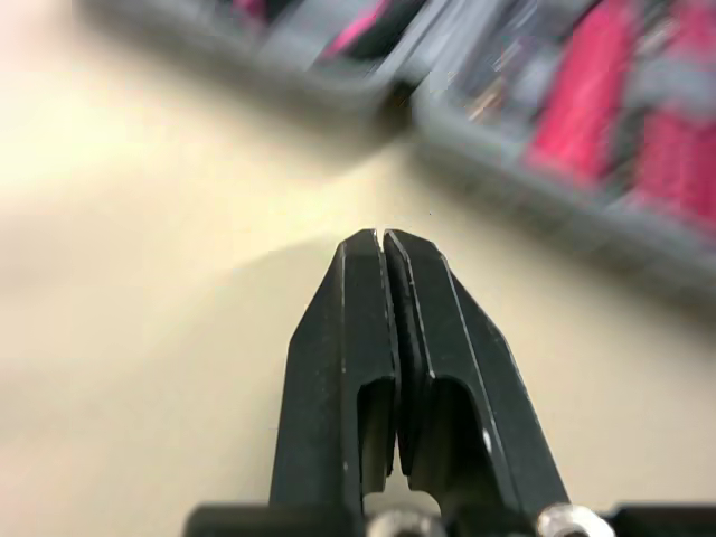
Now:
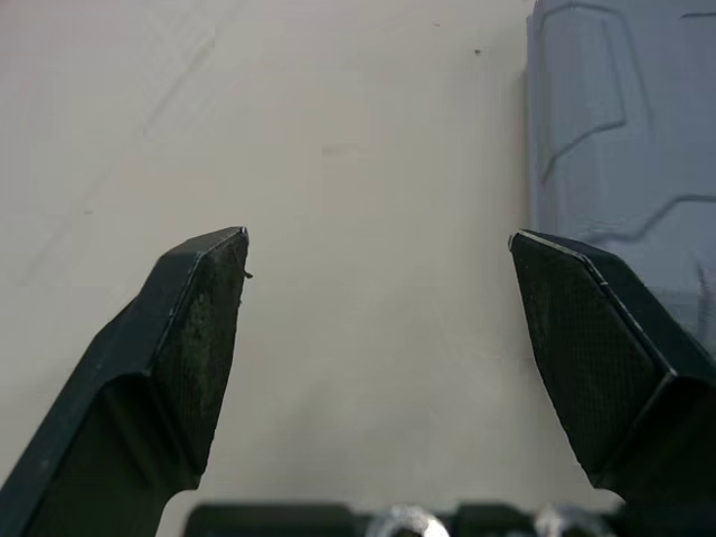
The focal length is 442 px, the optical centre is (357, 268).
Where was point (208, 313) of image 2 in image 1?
on the gripper
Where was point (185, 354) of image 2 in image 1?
on the gripper
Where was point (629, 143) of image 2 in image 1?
out of view
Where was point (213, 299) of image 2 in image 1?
on the gripper
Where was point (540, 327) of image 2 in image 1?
on the gripper
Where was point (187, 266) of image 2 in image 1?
on the gripper
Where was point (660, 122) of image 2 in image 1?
out of view
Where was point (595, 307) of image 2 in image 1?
on the gripper
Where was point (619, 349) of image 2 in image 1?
on the gripper
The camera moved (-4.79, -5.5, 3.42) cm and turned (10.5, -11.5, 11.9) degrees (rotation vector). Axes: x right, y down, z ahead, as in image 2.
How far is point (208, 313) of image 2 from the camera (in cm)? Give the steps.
Match in image 1: it moves with the camera, so can't triangulate
Depth ≈ 7.1 cm
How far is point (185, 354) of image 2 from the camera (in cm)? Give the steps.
Match in image 1: it moves with the camera, so can't triangulate
Depth ≈ 6.3 cm
